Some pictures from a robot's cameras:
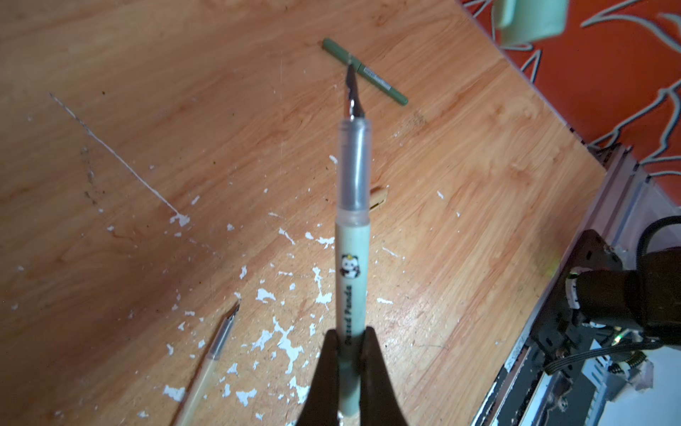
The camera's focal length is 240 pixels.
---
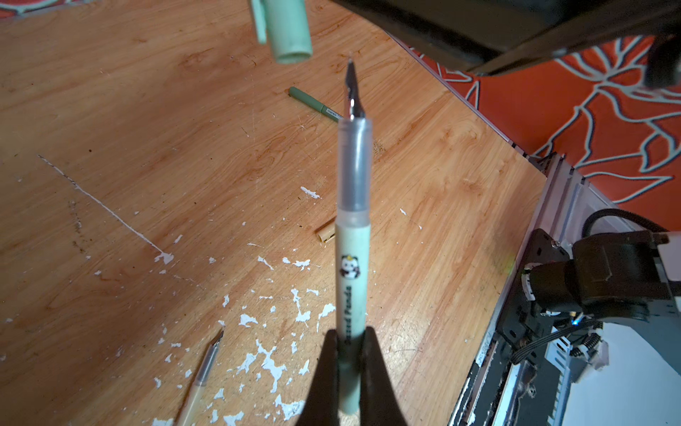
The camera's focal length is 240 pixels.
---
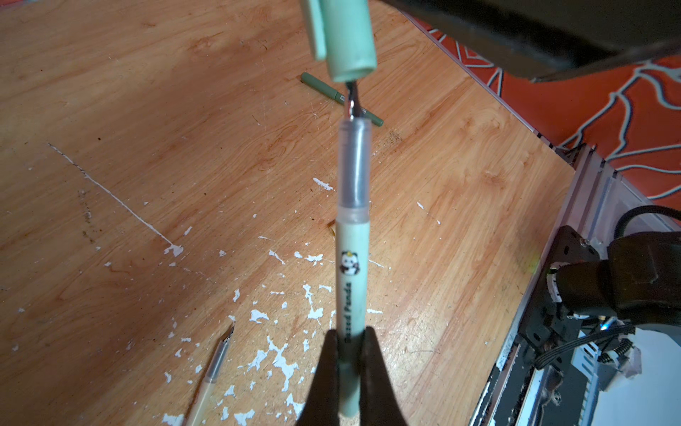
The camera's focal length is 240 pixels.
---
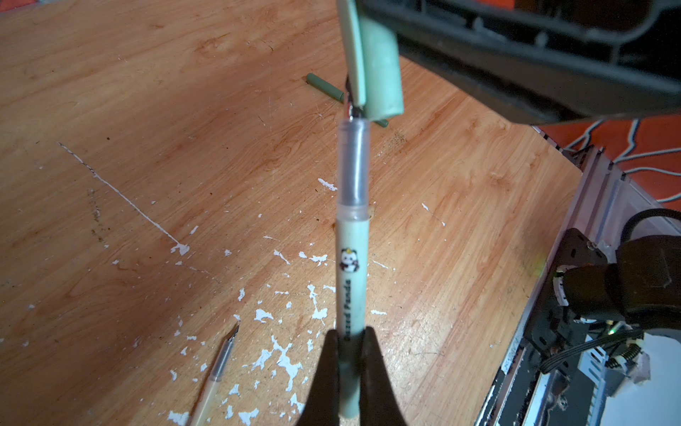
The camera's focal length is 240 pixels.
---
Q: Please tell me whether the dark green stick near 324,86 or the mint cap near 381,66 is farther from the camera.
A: dark green stick
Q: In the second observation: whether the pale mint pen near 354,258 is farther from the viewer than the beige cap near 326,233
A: no
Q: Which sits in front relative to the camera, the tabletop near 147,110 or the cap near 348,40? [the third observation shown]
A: cap
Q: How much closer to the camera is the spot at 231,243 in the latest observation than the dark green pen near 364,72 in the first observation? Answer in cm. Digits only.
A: 6.4
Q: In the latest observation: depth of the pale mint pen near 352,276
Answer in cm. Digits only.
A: 7.8
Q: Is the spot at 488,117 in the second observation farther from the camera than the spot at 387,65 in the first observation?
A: yes
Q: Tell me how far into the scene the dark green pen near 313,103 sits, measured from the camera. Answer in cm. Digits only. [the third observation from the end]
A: 37.7
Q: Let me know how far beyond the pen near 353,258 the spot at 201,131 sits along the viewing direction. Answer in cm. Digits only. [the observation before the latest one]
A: 22.5
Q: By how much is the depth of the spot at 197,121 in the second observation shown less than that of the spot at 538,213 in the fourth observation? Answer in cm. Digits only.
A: 5.8
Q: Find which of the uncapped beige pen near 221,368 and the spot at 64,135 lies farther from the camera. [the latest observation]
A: spot at 64,135
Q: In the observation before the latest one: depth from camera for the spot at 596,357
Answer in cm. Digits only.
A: 32.9
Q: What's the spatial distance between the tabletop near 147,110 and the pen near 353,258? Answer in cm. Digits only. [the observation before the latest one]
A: 35.1
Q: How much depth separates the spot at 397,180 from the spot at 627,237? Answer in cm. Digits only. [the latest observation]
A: 5.3
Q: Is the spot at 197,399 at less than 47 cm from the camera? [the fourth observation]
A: yes
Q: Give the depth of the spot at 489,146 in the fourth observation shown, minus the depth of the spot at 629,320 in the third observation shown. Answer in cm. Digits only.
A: 14.9
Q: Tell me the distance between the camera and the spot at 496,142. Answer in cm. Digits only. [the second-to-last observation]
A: 42.0
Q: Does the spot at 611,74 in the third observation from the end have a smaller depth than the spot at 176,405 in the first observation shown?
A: no
